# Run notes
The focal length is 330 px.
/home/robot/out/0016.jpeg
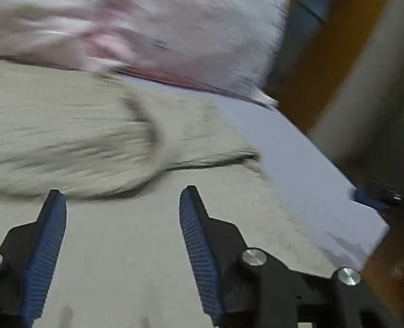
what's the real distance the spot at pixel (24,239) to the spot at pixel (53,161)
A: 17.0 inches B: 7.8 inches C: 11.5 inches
B
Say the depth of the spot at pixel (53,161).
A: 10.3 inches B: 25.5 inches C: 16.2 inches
A
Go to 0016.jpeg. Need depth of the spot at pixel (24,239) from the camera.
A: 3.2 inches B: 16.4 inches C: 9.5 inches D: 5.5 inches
A
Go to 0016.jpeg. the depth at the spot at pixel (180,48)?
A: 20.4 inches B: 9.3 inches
A
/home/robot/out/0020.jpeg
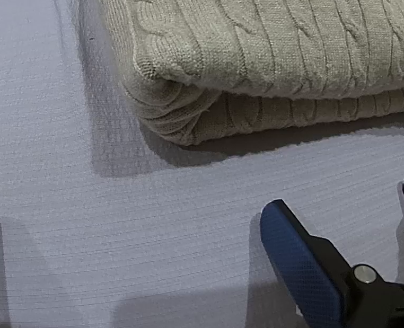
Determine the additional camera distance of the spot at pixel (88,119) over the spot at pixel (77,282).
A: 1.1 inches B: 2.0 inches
A
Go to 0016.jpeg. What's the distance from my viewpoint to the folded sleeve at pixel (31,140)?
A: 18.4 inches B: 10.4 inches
B
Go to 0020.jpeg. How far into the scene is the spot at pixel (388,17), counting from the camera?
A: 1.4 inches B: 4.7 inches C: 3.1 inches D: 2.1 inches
B
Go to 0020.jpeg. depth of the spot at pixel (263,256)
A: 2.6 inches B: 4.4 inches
B
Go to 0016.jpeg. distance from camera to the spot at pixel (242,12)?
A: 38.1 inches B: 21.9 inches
B
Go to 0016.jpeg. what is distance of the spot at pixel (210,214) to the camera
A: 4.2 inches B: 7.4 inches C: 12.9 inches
C
